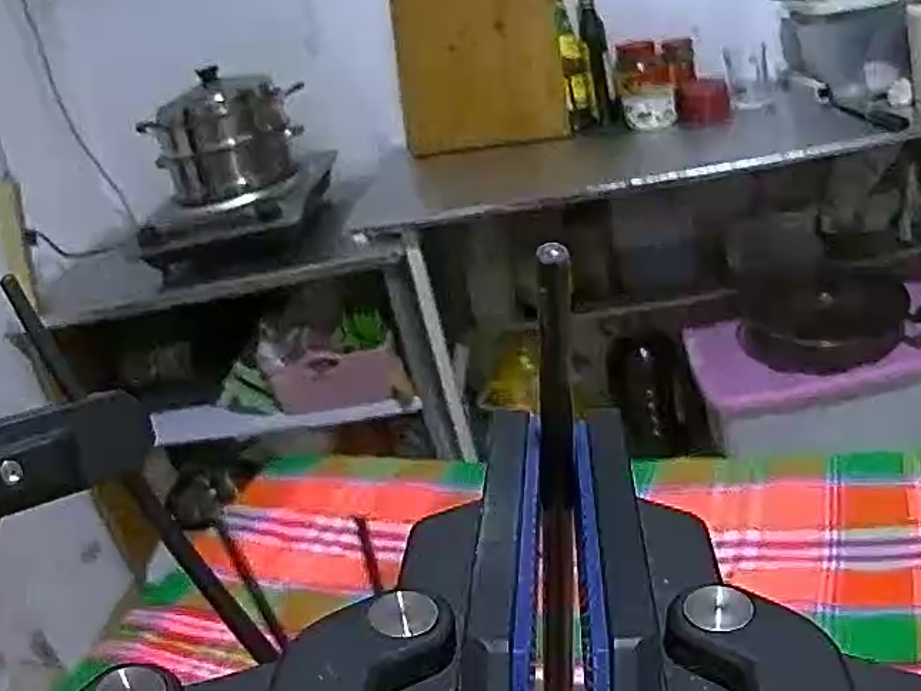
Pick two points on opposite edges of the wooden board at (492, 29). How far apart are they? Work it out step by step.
Actual size ≈ 31.2 cm
Opposite edges: (395, 42), (552, 22)
Apparent size = √((552 − 395)² + (42 − 22)²) = 158 px
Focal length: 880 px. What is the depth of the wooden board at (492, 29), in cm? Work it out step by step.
Depth = focal length × actual size ÷ apparent size = 880 × 31.2 ÷ 158 = 173.8 cm
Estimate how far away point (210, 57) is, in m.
1.706
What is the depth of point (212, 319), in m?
1.537
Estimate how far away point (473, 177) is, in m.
1.496
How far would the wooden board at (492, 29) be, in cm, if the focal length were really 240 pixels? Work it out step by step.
Depth = focal length × actual size ÷ apparent size = 240 × 31.2 ÷ 158 = 47.4 cm
